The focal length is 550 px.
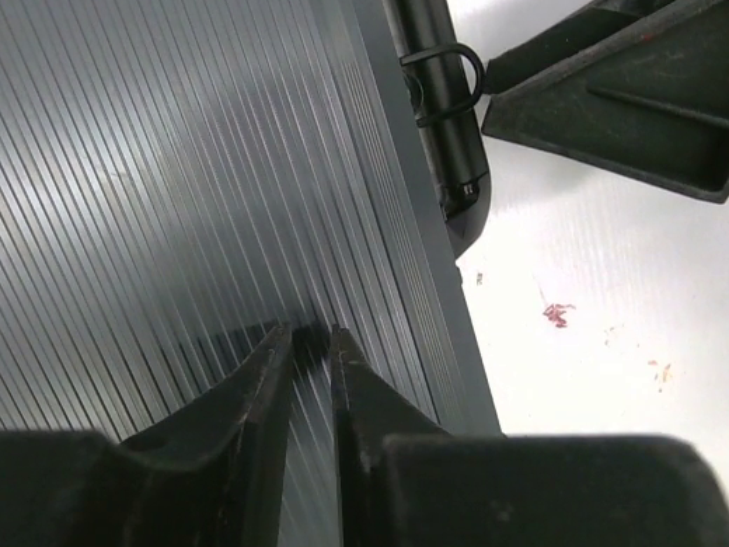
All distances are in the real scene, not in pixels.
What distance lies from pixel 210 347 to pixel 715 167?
6.58 inches

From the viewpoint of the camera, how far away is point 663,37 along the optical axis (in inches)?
6.77

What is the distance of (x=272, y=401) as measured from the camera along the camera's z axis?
104mm

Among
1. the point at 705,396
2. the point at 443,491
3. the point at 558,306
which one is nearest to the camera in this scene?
the point at 443,491

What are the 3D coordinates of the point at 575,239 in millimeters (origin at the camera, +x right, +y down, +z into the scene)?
(106, -17, 282)

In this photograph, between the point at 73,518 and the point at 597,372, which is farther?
the point at 597,372

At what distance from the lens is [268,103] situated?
140 mm

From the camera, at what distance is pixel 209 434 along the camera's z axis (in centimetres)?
7.8

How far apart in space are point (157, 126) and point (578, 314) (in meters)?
0.234

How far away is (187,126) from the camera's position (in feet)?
0.448

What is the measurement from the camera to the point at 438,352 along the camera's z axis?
0.161 m

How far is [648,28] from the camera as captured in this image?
0.171m

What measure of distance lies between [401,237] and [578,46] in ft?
0.454

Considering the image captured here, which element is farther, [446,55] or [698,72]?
[446,55]

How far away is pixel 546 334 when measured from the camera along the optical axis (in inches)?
11.39

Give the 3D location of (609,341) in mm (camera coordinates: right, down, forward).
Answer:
(131, 36, 300)

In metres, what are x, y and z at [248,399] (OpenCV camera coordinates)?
(-0.020, 0.022, 0.094)

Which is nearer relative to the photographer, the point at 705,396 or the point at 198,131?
the point at 198,131

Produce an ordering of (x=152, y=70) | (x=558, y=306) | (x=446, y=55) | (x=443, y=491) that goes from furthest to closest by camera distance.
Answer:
(x=558, y=306) > (x=446, y=55) > (x=152, y=70) > (x=443, y=491)

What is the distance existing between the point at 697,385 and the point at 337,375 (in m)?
0.289

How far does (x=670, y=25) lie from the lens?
168mm

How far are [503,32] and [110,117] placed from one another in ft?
0.615

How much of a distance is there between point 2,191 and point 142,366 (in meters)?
0.056
